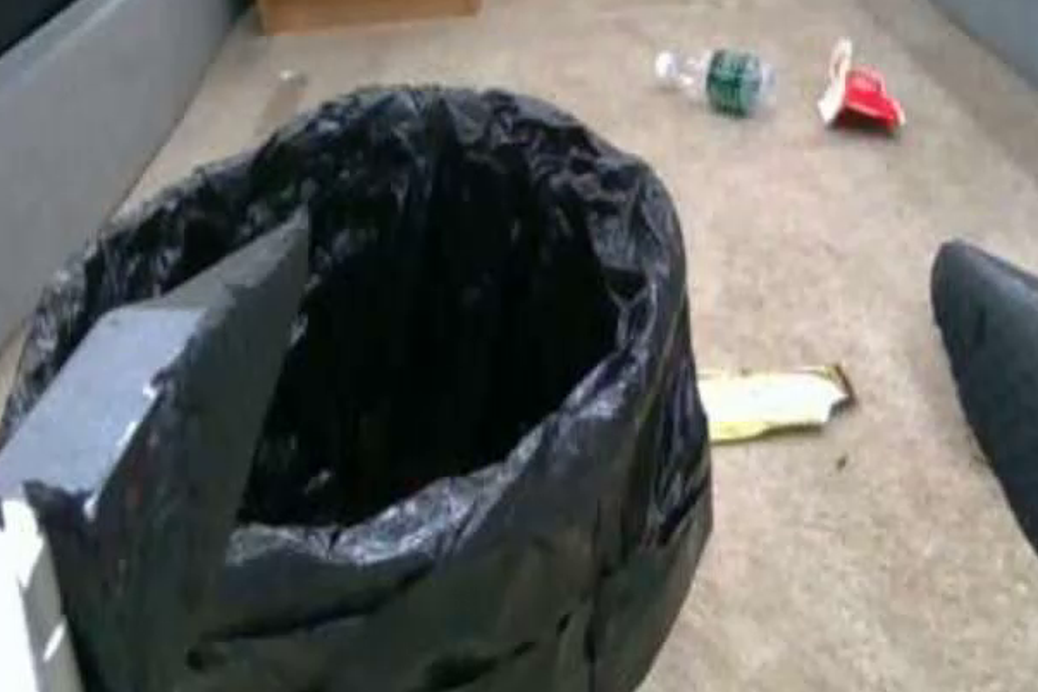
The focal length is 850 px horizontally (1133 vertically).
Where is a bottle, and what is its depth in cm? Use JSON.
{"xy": [730, 78], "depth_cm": 113.8}
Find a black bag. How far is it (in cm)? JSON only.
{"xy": [472, 531], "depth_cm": 24.2}
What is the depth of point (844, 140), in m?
1.100
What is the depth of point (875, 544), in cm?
61.9
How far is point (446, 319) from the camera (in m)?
0.465
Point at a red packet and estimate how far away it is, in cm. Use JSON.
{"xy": [858, 95], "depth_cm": 109.3}
